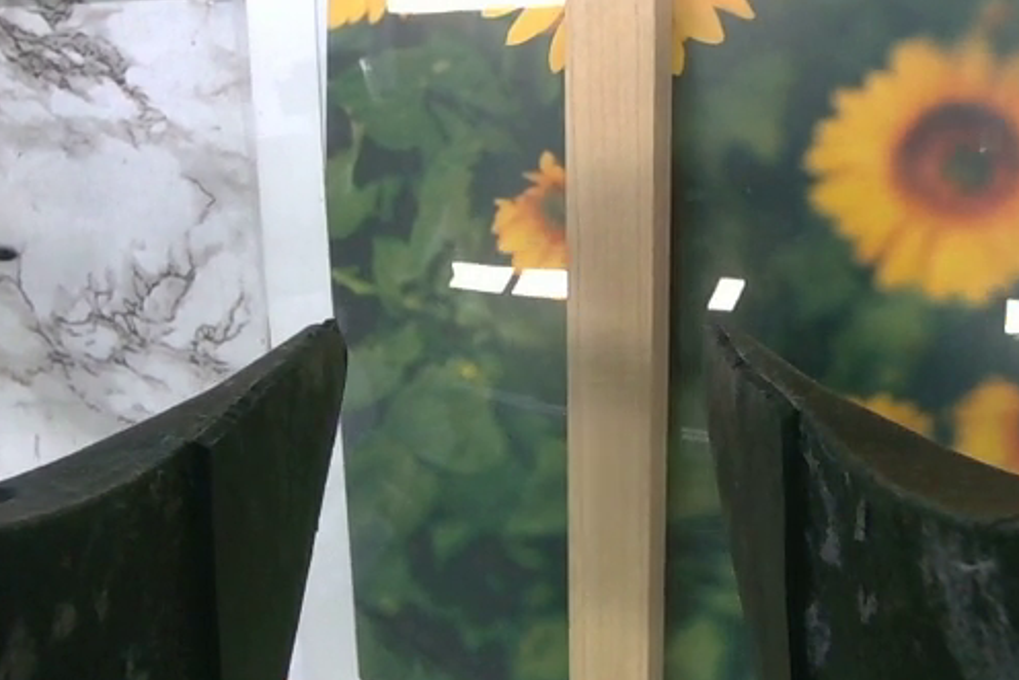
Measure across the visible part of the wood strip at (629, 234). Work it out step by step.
Real span ~ 2.3 cm
Edge pixels: (568, 234), (668, 234)
Apparent span = 668 - 568 = 100 px
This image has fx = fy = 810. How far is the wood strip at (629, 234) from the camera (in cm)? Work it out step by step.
Distance = focal length * real span / apparent span = 810 * 2.3 / 100 = 18.6 cm
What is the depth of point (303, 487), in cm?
12.2
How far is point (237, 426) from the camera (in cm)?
9.8
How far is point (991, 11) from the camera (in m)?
0.161
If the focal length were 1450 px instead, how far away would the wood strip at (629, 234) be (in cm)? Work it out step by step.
Distance = focal length * real span / apparent span = 1450 * 2.3 / 100 = 33.3 cm
